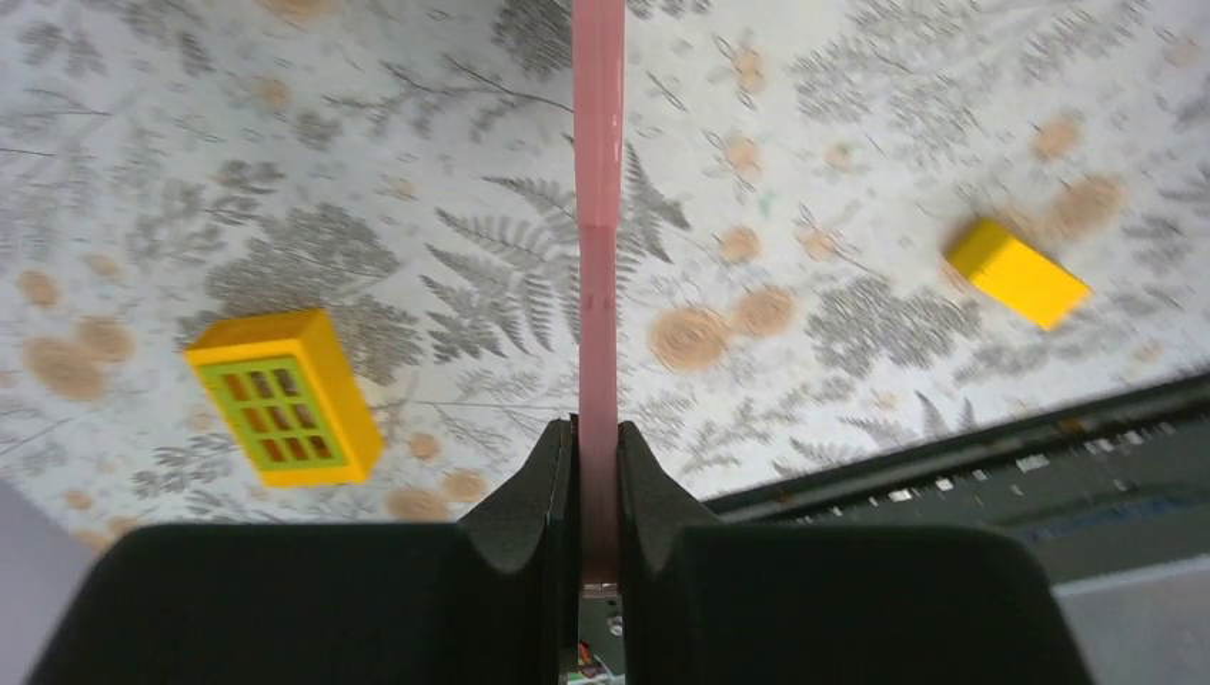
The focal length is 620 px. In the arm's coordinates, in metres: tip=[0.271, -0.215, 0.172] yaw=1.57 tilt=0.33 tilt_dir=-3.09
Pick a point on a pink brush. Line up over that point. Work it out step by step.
Pink brush: pixel (598, 467)
Spot straight below the gripper: (610, 210)
Error right in the image ≈ 0.001 m
Error up in the image ≈ 0.014 m, ignoring height (the point only appears below the landing spot because of the viewpoint)
Image right, in the arm's axes = (cos(yaw), sin(yaw)) = (cos(1.57), sin(1.57)) = (0.001, 1.000)
Image up, in the arm's axes = (-sin(yaw), cos(yaw)) = (-1.000, 0.001)
Move = error right × image right + error up × image up = 0.001 × (0.001, 1.000) + 0.014 × (-1.000, 0.001) = (-0.014, 0.001) m
New position = tip + move = (0.271, -0.215) + (-0.014, 0.001) = (0.257, -0.214) m
Distance to move = √((-0.014)² + 0.001²) = 0.014 m
Lined up already (within 0.02 m)? 0.014 < 0.02, so yes
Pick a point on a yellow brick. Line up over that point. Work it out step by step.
Yellow brick: pixel (1002, 264)
Spot straight below the gripper: (610, 210)
Error right in the image ≈ 0.171 m
Error up in the image ≈ -0.011 m
Image right, in the arm's axes = (cos(yaw), sin(yaw)) = (cos(1.57), sin(1.57)) = (0.001, 1.000)
Image up, in the arm's axes = (-sin(yaw), cos(yaw)) = (-1.000, 0.001)
Move = error right × image right + error up × image up = 0.171 × (0.001, 1.000) + (-0.011) × (-1.000, 0.001) = (0.011, 0.171) m
New position = tip + move = (0.271, -0.215) + (0.011, 0.171) = (0.282, -0.044) m
Distance to move = √(0.011² + 0.171²) = 0.171 m
Lined up already (within 0.02 m)? 0.171 ≥ 0.02, so no
